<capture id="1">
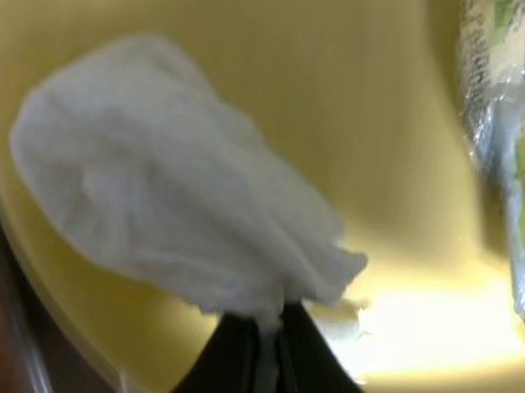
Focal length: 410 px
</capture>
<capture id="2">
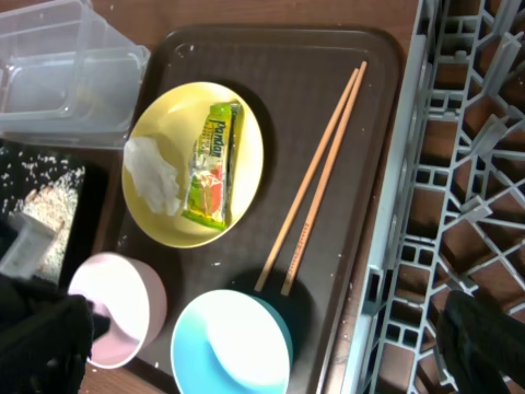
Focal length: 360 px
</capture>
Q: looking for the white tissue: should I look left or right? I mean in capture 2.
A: left
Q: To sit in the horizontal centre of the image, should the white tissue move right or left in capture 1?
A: right
